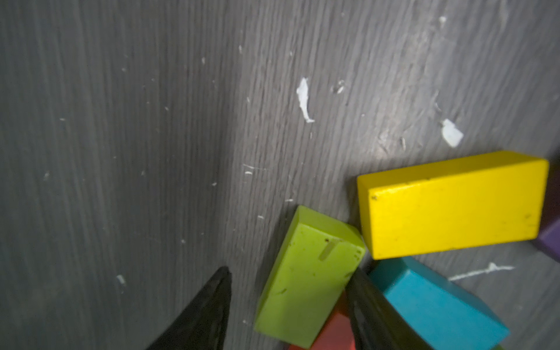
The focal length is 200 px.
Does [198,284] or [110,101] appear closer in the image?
[110,101]

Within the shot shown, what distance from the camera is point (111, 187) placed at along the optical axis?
92 millimetres

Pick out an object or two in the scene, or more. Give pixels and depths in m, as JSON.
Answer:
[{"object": "lime block", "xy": [309, 281], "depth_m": 0.082}]

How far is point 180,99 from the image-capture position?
3.14 inches

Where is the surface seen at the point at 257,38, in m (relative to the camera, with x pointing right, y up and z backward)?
(-0.010, 0.045, -0.072)

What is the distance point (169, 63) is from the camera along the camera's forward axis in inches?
3.00

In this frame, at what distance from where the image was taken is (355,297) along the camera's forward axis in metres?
0.078

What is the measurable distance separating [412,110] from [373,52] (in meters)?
0.026

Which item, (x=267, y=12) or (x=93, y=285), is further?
(x=93, y=285)

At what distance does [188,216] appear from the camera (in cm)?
9.4

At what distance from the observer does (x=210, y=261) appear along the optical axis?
0.332 ft

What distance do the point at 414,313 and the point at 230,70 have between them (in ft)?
0.403

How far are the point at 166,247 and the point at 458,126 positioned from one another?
14.2 cm

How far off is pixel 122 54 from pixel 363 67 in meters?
0.093

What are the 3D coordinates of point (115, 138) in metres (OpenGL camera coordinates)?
(-0.074, 0.012, -0.086)

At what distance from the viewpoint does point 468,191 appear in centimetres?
6.8

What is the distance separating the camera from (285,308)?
0.087 meters
